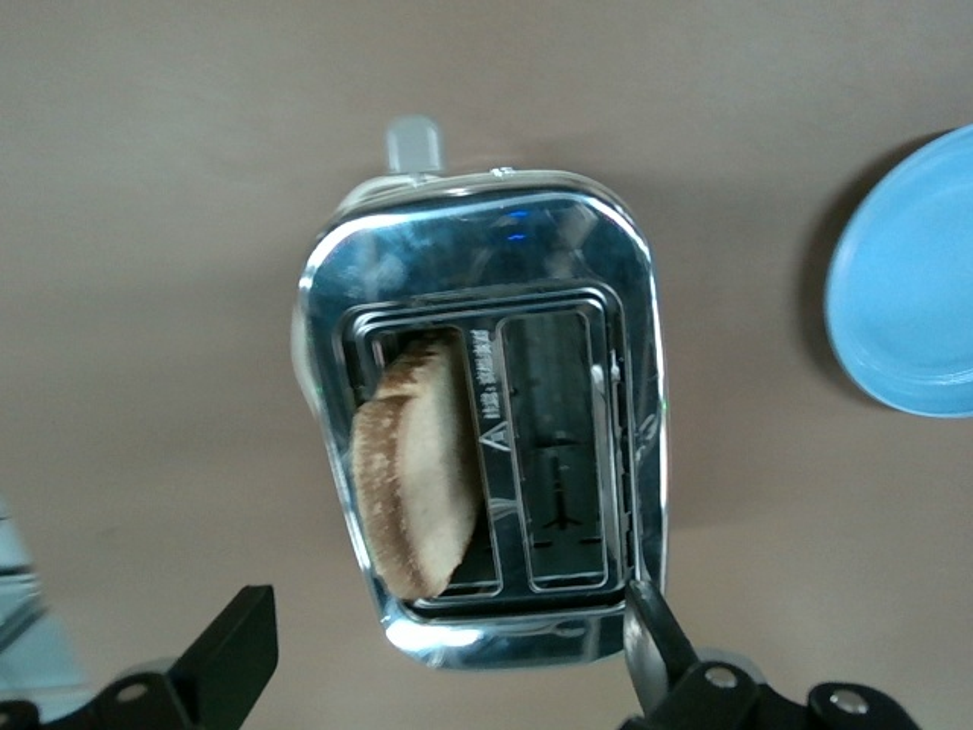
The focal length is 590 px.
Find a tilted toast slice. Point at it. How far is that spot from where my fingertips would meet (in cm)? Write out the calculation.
Where the fingertips would meet: at (454, 594), depth: about 16.4 cm
Tilted toast slice: at (418, 472), depth: about 24.1 cm
Ahead = object depth - fingertip depth = 24.1 - 16.4 = 7.7 cm
Right of the fingertips: about -1.9 cm
Down from the fingertips: about -2.1 cm
Straight-line distance = sqrt(ahead^2 + right^2 + down^2) = sqrt(7.7^2 + (-1.9)^2 + (-2.1)^2) = 8.2 cm
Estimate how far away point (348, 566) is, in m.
0.514
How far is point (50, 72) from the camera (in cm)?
38.8
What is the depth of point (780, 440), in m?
0.456
